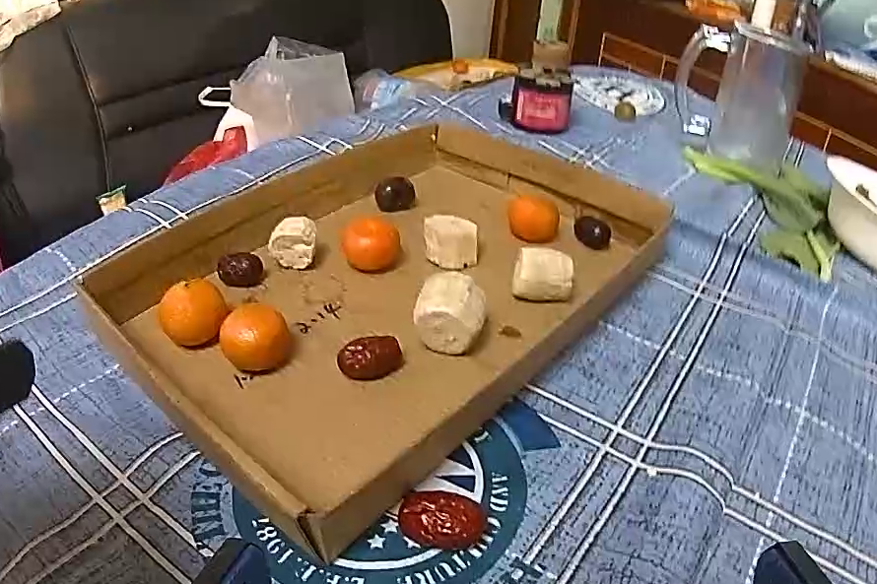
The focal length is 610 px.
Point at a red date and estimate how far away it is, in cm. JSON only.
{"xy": [440, 519], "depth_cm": 21.0}
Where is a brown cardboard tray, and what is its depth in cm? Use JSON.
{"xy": [320, 448], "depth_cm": 24.4}
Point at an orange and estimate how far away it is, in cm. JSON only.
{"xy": [194, 306], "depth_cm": 26.4}
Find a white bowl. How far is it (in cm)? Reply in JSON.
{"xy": [873, 213], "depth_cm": 39.6}
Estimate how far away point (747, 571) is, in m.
0.225
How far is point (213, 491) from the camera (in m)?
0.222
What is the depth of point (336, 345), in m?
0.290
